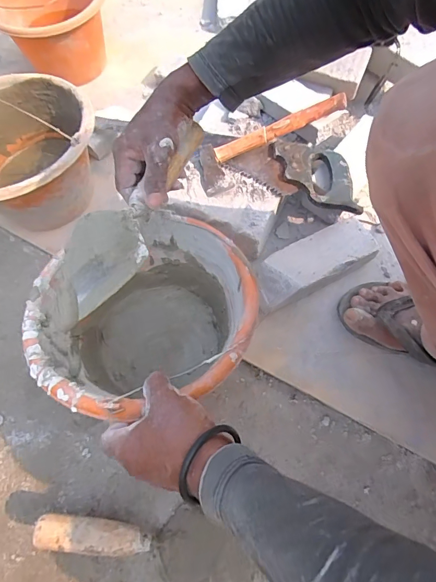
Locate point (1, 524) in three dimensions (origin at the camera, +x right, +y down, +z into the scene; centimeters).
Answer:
(-27.8, 29.6, 55.2)

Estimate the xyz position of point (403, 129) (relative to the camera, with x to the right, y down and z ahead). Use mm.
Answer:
(114, -100, 223)

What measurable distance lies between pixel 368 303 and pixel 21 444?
21.19 inches

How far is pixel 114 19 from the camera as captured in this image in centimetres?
97.7

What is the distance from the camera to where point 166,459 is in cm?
30.5

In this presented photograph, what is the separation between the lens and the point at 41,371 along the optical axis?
410mm

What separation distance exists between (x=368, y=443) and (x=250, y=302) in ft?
0.904

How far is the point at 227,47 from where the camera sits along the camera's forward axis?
362mm

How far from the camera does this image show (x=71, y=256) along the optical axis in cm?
37.4

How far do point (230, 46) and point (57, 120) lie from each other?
17.98 inches

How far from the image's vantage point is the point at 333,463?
0.527 m

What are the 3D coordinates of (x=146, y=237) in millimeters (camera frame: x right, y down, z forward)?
(-95, -76, 522)

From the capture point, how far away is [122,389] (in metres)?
0.543

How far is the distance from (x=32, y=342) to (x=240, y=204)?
0.355 m

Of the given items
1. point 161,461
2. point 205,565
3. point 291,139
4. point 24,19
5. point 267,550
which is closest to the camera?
point 267,550

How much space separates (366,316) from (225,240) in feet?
0.827

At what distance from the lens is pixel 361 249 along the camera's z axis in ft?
1.954

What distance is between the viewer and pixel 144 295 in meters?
0.581

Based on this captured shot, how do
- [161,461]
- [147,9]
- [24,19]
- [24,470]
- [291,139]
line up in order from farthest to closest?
[147,9], [24,19], [291,139], [24,470], [161,461]

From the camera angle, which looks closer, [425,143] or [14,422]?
[425,143]

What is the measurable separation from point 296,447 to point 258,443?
5.1cm

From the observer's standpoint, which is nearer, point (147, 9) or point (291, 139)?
point (291, 139)

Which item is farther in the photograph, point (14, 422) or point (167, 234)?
point (14, 422)
